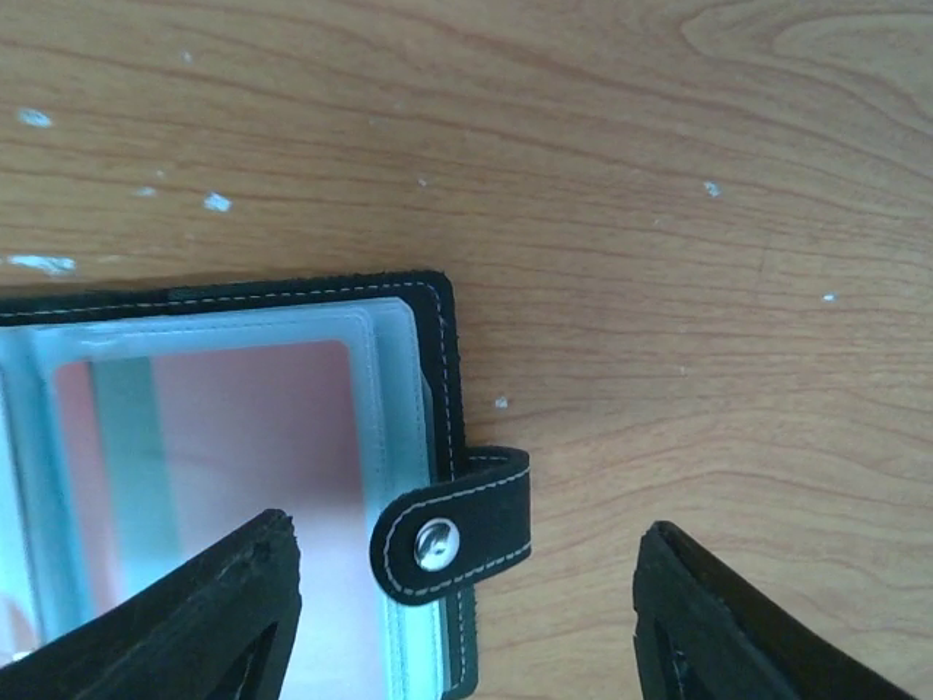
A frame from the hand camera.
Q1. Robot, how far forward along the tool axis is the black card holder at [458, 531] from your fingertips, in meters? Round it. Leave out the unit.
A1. 0.01

